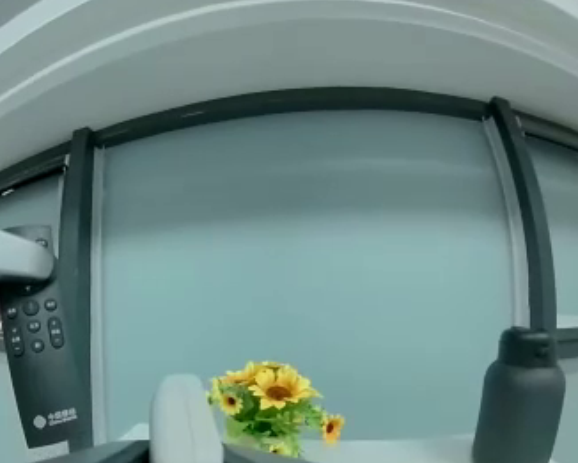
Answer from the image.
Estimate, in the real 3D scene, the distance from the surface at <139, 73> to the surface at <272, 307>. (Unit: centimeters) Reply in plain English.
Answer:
The actual distance between the surface at <139, 73> and the surface at <272, 307> is close to 88.0cm.
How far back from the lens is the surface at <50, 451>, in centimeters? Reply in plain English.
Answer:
The surface at <50, 451> is at a depth of 56.6cm.
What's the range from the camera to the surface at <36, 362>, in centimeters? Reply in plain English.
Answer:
From where the picture was taken, the surface at <36, 362> is about 9.2cm away.
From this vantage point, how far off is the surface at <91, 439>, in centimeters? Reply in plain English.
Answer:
The surface at <91, 439> sits 61.6cm from the camera.
